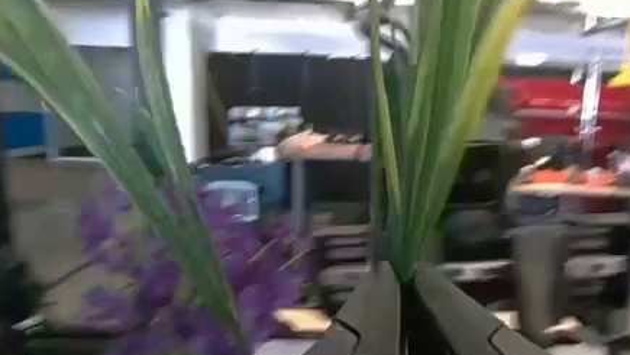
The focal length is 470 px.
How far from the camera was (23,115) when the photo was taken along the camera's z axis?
14.046ft

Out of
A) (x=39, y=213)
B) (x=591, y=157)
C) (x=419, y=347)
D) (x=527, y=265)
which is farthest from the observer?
(x=39, y=213)

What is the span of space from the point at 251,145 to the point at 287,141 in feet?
0.81

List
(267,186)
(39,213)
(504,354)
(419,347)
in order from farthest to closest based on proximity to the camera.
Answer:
(39,213)
(267,186)
(419,347)
(504,354)

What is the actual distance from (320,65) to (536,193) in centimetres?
217.8

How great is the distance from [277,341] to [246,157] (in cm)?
242.0

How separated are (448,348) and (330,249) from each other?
8.02 inches

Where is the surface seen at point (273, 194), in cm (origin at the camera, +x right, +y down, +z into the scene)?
(-25.9, 11.5, 303.0)

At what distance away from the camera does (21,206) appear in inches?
171.40

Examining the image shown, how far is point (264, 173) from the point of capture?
118.76 inches

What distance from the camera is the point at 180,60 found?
4.50 meters

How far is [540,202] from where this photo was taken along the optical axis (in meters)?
3.49

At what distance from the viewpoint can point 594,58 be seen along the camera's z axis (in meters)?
4.12

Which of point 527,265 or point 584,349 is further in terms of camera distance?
point 584,349

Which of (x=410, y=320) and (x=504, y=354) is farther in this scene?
(x=410, y=320)

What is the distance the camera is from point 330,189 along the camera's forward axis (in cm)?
316.0

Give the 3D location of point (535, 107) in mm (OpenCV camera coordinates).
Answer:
(1915, -605, 3921)

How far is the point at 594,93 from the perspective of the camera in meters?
3.86

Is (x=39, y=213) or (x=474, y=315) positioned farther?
(x=39, y=213)

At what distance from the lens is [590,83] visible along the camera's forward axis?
391.1 cm

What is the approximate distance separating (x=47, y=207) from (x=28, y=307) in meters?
4.01

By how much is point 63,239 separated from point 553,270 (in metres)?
4.17

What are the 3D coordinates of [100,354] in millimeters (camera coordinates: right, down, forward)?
(-357, 297, 805)
